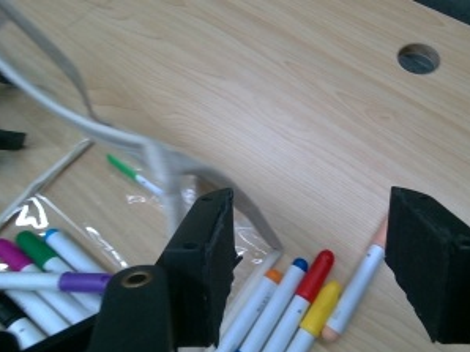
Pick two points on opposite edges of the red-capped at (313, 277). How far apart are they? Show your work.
Physical size ≈ 4.4 cm
Opposite edges: (304, 296), (328, 250)
Apparent size = √((328 - 304)² + (296 - 250)²) = 52 px
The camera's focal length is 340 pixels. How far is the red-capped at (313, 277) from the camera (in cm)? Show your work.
Depth = focal length × physical size / apparent size = 340 × 4.4 / 52 = 28.8 cm
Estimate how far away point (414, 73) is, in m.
0.396
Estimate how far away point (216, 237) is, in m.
0.080
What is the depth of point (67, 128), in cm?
38.0
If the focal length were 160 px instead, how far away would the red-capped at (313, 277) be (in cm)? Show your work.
Depth = focal length × physical size / apparent size = 160 × 4.4 / 52 = 13.5 cm
